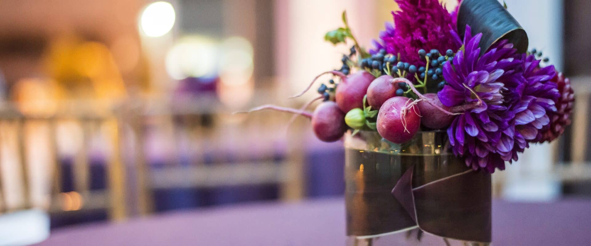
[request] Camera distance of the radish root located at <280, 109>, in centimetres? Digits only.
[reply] 51.6
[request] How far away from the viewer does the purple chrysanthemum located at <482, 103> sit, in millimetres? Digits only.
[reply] 442
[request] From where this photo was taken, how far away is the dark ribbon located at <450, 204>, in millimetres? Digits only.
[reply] 472
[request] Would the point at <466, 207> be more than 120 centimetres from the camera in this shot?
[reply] No
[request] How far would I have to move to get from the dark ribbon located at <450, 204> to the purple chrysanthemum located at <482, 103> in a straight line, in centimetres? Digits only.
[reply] 8.6
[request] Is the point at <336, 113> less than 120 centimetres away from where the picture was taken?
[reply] Yes
